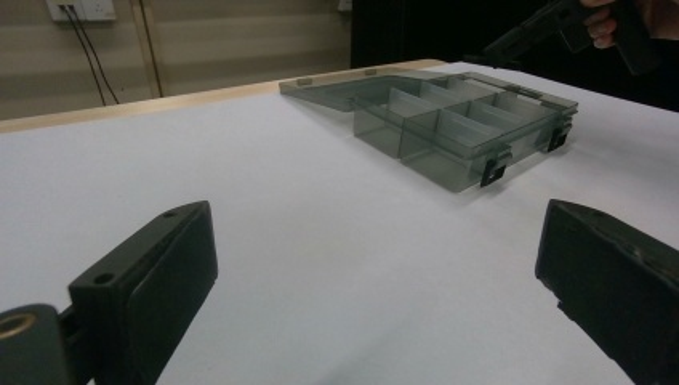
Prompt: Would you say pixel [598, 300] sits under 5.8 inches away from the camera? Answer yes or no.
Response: yes

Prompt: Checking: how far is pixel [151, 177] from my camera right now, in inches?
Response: Close to 10.3 inches.

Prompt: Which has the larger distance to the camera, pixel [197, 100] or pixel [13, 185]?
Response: Pixel [197, 100] is farther.

